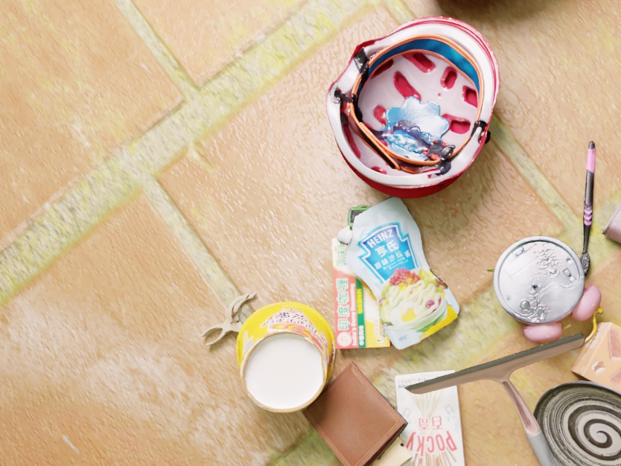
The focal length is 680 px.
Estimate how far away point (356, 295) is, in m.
0.945
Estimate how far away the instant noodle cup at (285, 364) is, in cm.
90.4
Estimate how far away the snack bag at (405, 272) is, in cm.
92.8
